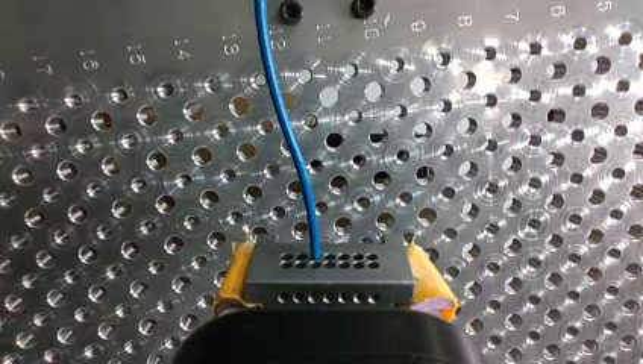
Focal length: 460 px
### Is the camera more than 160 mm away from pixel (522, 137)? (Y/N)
Y

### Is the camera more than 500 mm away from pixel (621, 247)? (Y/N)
N

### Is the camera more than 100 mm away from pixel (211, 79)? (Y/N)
Y

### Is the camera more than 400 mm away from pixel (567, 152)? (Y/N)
N

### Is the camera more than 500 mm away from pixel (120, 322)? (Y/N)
N

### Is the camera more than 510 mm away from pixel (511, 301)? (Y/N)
N

